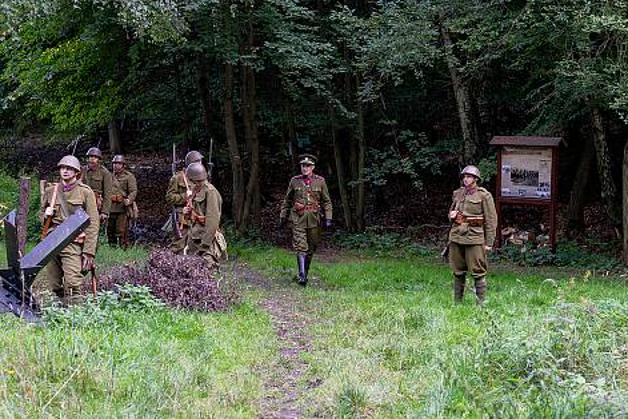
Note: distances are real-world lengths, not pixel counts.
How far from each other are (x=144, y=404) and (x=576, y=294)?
734 cm

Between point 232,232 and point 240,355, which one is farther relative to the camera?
point 232,232

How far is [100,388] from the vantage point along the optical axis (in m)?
6.82

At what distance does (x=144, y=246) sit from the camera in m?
20.5

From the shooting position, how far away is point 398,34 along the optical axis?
58.2 feet

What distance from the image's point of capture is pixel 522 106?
2298 centimetres

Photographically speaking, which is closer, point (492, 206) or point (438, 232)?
point (492, 206)

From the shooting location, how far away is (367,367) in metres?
8.20

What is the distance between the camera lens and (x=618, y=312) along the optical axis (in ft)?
28.2

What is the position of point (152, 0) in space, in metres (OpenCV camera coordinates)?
(-2.85, -3.70, 15.73)

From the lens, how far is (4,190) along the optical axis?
922 inches

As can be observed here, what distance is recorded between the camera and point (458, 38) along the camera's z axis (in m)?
20.4

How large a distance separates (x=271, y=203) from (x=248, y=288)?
12415 mm

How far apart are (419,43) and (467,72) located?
60.4 inches

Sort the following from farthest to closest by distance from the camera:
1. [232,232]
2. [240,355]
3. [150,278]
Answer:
1. [232,232]
2. [150,278]
3. [240,355]

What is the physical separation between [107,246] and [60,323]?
1020cm

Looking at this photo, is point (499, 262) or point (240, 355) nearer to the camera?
point (240, 355)

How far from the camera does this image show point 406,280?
15.8 meters

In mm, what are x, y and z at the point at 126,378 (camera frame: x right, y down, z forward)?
(-1486, 1335, 7119)

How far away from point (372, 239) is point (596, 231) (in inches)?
218

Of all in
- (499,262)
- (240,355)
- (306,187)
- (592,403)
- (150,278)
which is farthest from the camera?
(499,262)

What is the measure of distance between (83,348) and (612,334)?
456 centimetres

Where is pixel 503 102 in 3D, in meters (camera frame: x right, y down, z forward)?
(5.04, -2.85, 23.22)
